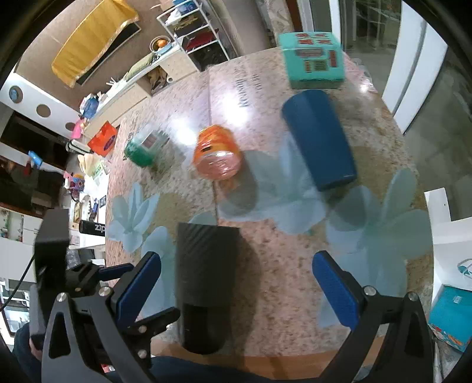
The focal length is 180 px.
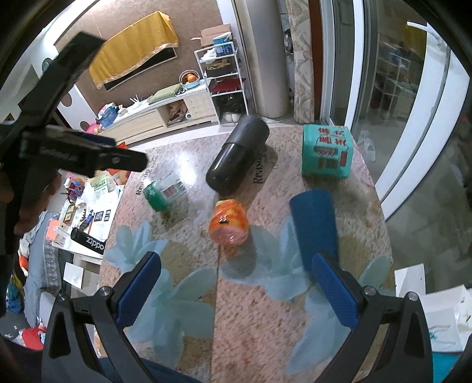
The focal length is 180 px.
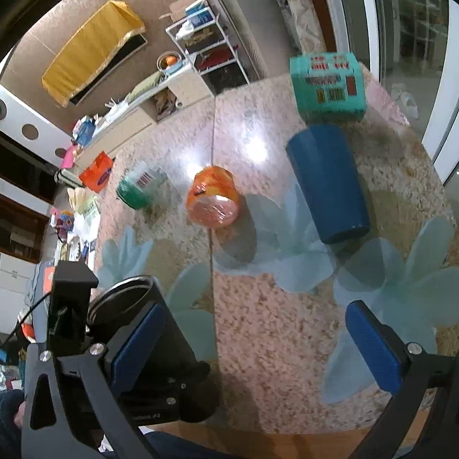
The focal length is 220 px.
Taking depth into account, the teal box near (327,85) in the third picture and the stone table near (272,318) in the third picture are 28.2cm apart.
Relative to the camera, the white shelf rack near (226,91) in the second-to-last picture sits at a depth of 139.6cm.
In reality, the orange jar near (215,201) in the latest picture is 6.3cm wide.
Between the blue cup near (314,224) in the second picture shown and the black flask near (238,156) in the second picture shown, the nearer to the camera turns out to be the blue cup.
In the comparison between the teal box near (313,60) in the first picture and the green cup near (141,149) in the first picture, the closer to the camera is the teal box.
